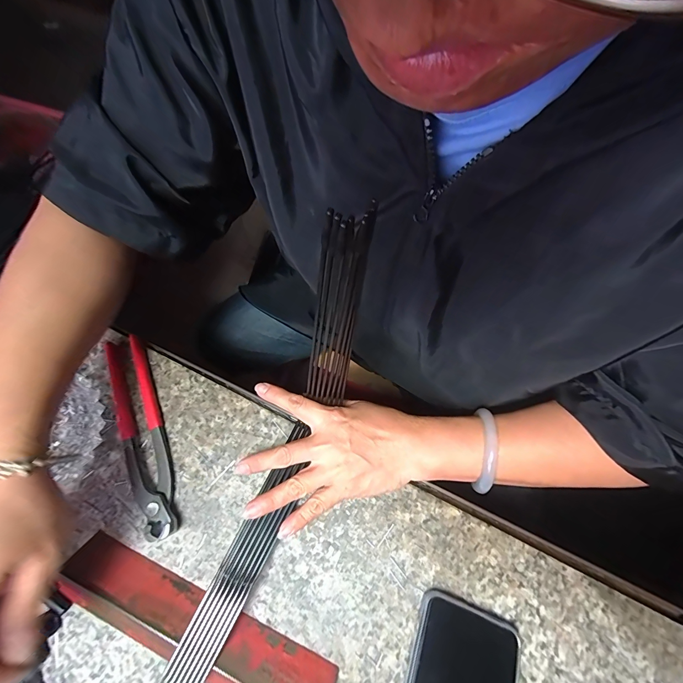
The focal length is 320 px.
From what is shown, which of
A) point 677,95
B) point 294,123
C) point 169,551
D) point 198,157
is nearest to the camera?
point 677,95

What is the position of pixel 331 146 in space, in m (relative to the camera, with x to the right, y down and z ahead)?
(-0.007, -0.133, 0.222)

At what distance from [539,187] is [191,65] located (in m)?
0.218

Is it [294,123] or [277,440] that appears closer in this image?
[294,123]

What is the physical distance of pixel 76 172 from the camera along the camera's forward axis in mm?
237

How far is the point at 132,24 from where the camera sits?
0.193 metres

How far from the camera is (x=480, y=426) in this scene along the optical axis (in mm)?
272

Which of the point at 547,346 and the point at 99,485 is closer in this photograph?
the point at 547,346

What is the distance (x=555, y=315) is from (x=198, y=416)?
1.027 feet

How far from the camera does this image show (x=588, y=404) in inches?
10.51

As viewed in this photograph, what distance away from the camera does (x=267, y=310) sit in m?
0.531

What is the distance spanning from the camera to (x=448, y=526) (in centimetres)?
28.1

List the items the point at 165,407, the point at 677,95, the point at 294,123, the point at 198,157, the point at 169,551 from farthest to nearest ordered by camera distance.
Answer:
1. the point at 165,407
2. the point at 169,551
3. the point at 198,157
4. the point at 294,123
5. the point at 677,95

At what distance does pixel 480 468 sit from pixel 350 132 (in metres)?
0.267

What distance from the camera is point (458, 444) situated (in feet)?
0.876

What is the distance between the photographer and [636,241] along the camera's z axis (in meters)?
0.164

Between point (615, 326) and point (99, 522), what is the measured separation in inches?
16.71

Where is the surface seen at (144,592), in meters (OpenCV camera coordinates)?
(-0.157, 0.199, 0.258)

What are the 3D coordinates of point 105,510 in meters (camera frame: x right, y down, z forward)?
(-0.213, 0.152, 0.293)

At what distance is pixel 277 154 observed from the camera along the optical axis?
0.770 feet

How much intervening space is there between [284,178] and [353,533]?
298 mm

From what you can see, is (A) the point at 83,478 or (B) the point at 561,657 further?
(A) the point at 83,478

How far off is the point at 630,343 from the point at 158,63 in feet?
1.106
